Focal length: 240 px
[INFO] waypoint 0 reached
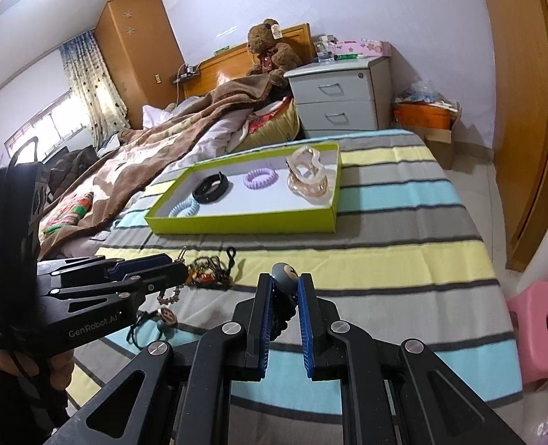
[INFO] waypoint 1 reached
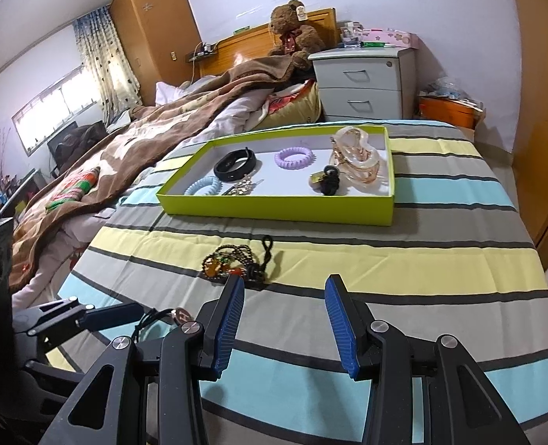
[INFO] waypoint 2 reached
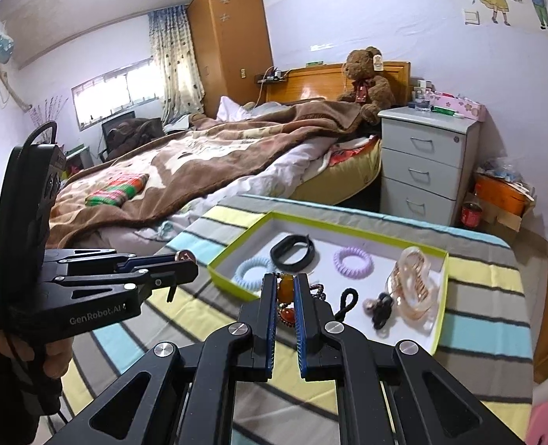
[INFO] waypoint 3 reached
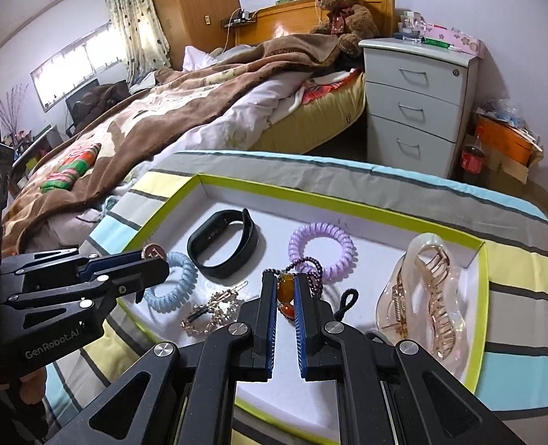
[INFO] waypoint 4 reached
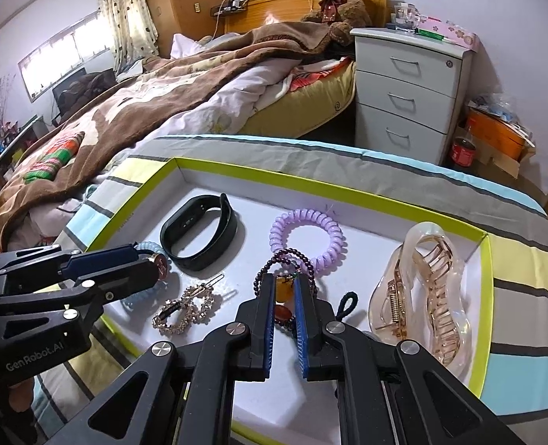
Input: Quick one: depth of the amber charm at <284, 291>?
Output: 134 mm
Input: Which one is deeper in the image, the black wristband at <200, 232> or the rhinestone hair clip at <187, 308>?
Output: the black wristband
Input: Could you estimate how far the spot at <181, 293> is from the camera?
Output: 157 mm
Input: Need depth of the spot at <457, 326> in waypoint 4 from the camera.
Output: 84 mm
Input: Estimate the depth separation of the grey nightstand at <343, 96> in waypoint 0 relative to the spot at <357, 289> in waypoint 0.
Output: 706 mm
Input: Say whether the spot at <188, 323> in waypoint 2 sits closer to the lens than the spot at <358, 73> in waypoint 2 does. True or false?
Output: true
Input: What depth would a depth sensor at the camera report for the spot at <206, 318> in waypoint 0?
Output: 210 mm
